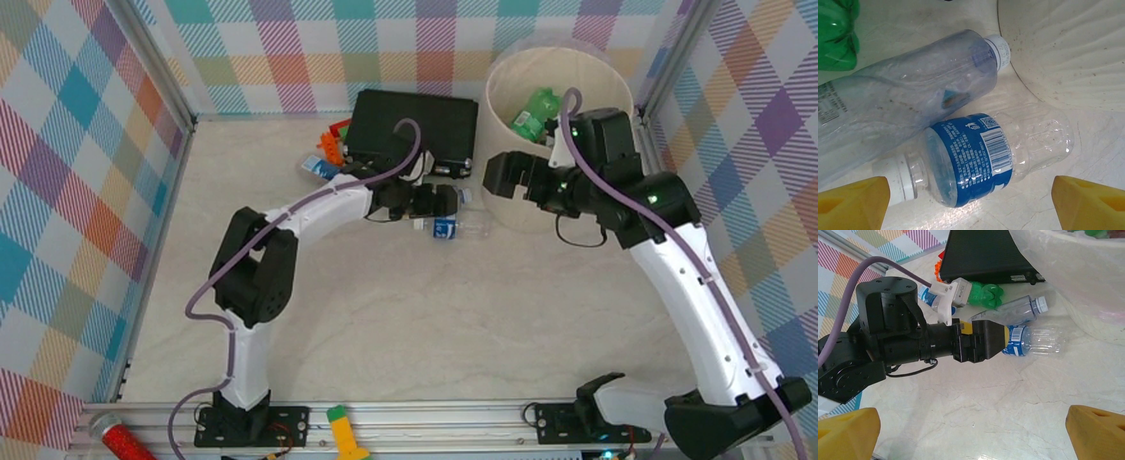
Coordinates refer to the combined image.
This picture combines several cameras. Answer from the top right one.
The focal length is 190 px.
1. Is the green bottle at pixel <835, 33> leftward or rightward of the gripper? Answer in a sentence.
The side of the gripper that the green bottle at pixel <835, 33> is on is the left.
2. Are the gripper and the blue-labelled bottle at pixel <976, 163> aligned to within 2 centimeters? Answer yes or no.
yes
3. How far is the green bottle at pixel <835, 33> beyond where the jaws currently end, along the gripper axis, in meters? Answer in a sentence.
Counting only the direction the gripper points, the green bottle at pixel <835, 33> is ahead of the jaw tips by 0.041 meters.
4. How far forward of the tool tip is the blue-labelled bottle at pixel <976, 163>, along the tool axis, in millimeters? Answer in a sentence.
Along where the gripper points, the separation between its tips and the blue-labelled bottle at pixel <976, 163> is 25 millimeters.
